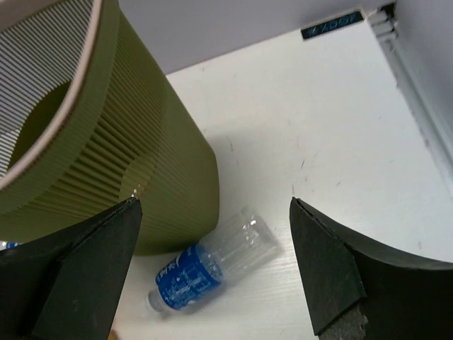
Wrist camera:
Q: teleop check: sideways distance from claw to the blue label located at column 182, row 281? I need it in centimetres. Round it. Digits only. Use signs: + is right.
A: -5
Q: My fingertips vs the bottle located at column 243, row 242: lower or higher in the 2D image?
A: higher
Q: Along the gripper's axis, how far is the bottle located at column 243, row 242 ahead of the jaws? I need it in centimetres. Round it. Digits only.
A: 10
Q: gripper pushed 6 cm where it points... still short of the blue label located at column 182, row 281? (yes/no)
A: no
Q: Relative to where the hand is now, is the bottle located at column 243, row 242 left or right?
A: right
